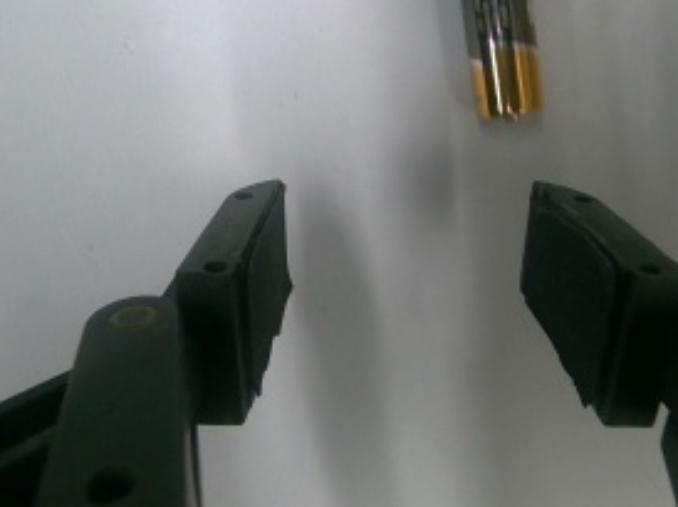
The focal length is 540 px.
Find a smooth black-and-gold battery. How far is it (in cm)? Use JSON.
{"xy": [515, 70], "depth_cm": 10.8}
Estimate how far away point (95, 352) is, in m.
0.063
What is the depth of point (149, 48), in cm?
11.4
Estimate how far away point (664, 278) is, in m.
0.065
